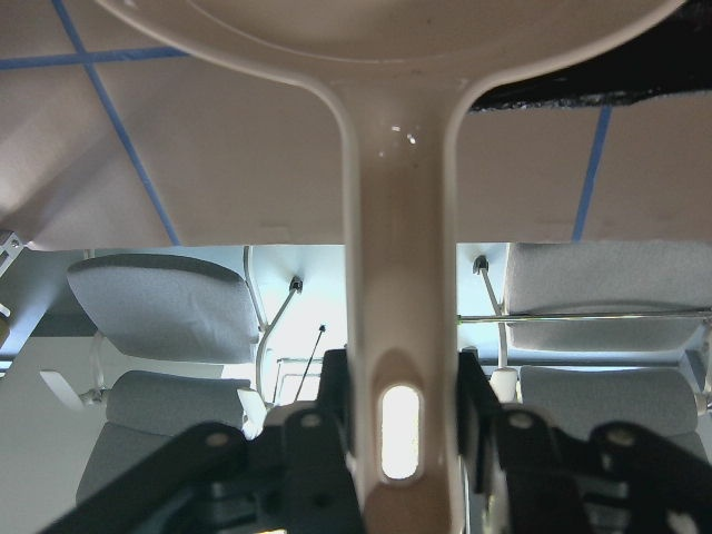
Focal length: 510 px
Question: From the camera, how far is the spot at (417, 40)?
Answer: 15.7 cm.

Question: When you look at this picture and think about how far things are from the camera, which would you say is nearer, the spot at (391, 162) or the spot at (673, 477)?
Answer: The spot at (673, 477).

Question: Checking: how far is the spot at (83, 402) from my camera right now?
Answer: 174.6 cm.

